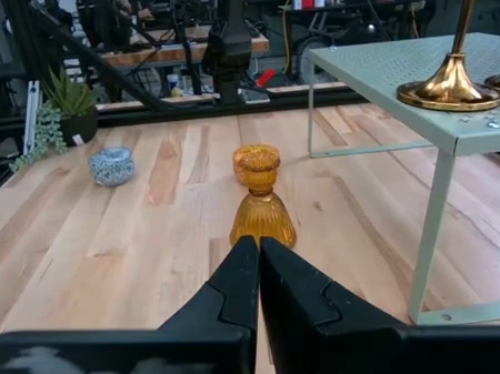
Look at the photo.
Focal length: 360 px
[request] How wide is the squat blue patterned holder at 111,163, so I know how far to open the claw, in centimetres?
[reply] I'd say 6.2 cm.
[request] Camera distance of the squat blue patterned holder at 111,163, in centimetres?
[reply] The squat blue patterned holder at 111,163 sits about 51.1 cm away.
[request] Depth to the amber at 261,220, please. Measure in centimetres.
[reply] Estimated at 36.9 cm.
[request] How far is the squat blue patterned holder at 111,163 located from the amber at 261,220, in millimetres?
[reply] The distance is about 255 mm.
